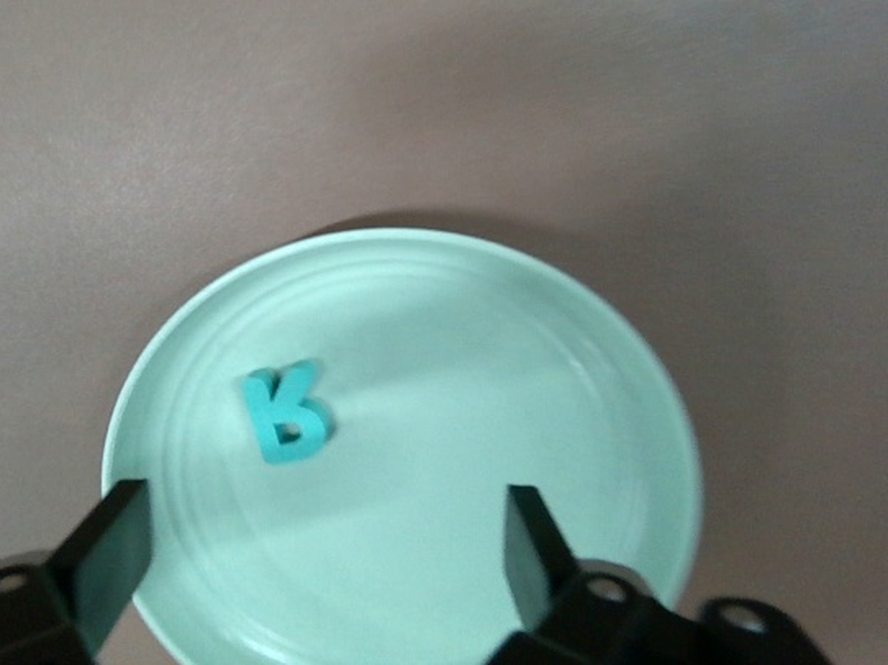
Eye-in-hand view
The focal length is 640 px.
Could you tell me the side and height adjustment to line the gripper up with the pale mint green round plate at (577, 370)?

3.2 in right and 1.0 in up

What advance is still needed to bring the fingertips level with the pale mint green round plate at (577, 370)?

2.1 in

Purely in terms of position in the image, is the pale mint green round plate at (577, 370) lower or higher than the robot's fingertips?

higher

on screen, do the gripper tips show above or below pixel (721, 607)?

above

